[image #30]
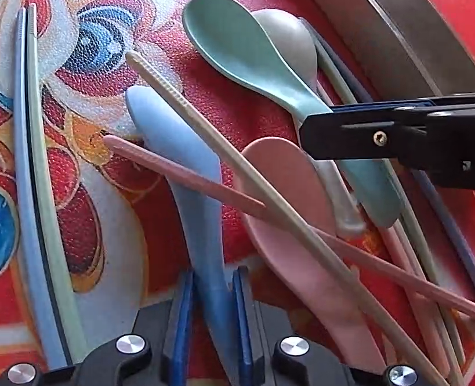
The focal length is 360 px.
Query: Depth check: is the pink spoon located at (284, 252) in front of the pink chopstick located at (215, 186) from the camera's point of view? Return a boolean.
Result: false
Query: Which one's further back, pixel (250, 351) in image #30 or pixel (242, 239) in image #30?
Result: pixel (242, 239) in image #30
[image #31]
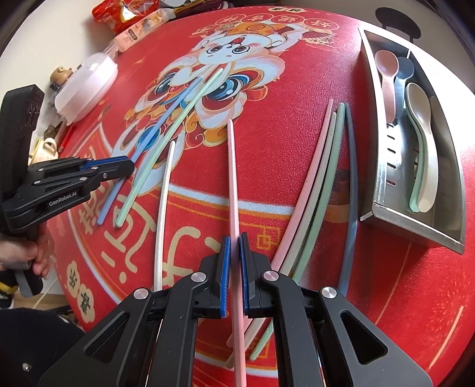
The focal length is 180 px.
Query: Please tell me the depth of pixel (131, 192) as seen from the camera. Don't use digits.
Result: seven inches
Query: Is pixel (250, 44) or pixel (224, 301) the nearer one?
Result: pixel (224, 301)
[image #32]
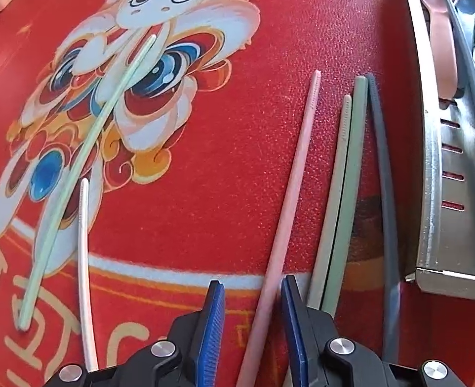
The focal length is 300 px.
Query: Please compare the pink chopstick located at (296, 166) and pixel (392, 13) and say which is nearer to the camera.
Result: the pink chopstick located at (296, 166)
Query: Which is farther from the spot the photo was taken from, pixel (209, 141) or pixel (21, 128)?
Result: pixel (21, 128)
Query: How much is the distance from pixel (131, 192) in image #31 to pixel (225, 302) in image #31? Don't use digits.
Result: six inches
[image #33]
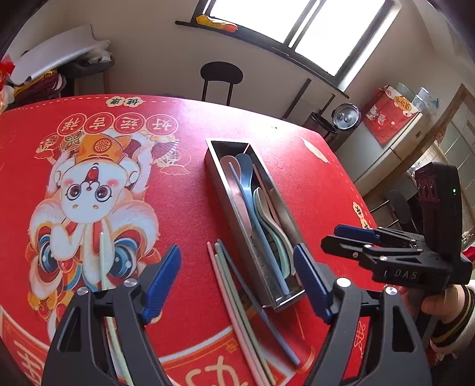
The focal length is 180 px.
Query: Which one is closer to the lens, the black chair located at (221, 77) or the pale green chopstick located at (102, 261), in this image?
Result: the pale green chopstick
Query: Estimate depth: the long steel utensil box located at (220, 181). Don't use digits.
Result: eleven inches
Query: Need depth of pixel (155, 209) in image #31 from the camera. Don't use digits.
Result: six inches
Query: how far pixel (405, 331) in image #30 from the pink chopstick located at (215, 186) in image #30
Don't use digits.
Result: five inches
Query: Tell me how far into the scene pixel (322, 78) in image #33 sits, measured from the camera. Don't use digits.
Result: forty-five inches
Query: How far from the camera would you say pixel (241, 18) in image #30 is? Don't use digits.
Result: seven inches
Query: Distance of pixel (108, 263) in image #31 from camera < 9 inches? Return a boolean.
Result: true
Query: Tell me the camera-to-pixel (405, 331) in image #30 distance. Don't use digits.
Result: six inches
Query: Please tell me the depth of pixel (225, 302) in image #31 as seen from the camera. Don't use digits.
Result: three inches
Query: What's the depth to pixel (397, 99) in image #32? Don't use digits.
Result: six inches
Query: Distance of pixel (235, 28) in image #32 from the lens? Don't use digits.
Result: eight inches
